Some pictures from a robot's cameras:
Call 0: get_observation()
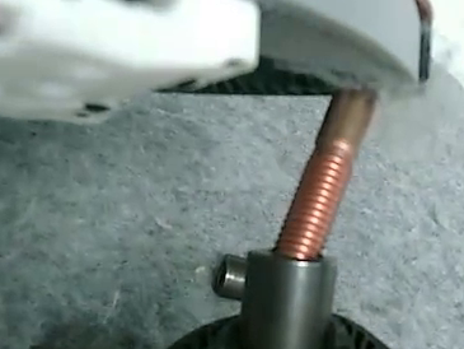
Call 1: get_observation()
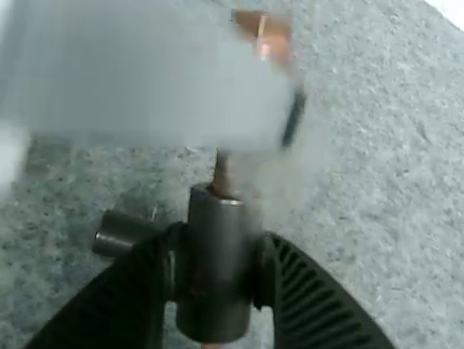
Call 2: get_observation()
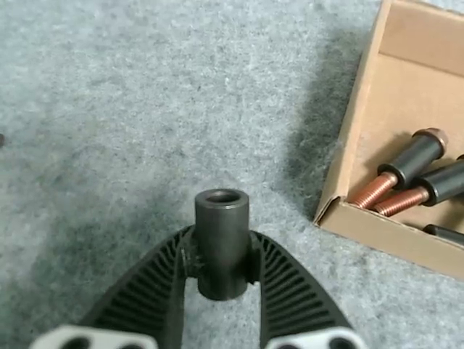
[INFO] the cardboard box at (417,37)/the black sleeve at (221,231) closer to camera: black sleeve
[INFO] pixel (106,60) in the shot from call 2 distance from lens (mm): 218
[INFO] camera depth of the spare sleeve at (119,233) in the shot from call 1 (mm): 193
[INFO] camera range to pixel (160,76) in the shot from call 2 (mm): 215
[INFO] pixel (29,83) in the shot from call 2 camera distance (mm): 206
